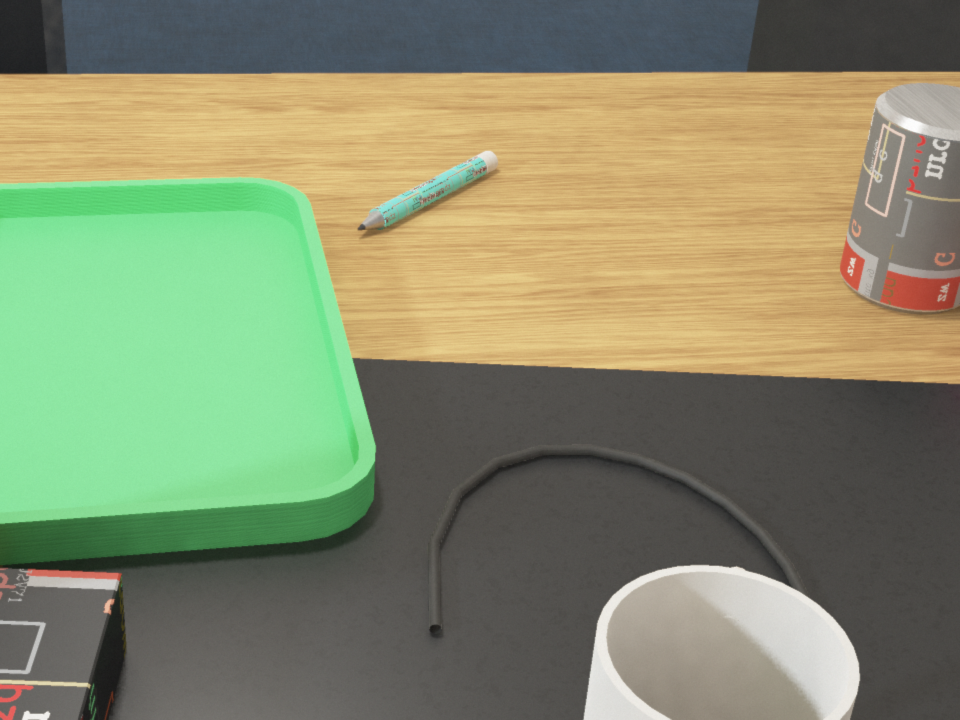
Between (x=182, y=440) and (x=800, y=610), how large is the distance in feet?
1.070

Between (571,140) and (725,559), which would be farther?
(571,140)

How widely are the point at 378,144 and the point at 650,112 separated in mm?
204

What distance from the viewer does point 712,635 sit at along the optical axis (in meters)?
0.491

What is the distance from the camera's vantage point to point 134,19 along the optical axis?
3180mm

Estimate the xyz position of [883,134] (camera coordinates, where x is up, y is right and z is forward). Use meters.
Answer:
(0.120, 0.215, 0.818)

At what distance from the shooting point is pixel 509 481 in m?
0.691

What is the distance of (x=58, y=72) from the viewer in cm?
190.3

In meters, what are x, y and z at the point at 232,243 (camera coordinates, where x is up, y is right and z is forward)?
(0.065, -0.138, 0.858)

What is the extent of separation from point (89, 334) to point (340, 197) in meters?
0.213

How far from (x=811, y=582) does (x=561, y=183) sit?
391 mm

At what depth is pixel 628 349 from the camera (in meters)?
0.799

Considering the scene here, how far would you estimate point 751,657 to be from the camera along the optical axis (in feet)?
1.609

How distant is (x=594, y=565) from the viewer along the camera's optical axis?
0.645 m

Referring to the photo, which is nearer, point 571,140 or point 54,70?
point 571,140

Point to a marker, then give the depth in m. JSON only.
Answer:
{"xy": [429, 191], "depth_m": 0.918}

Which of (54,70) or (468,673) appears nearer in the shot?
(468,673)

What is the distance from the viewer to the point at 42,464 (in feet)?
2.206
